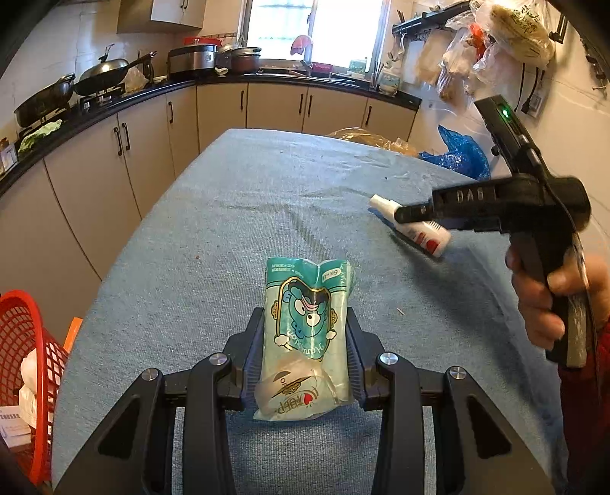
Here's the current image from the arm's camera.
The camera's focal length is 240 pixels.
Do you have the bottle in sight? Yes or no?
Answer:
yes
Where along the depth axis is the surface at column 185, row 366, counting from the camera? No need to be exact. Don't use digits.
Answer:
four inches
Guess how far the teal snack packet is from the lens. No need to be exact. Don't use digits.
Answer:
four inches
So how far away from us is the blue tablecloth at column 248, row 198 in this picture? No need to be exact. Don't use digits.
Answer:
nine inches
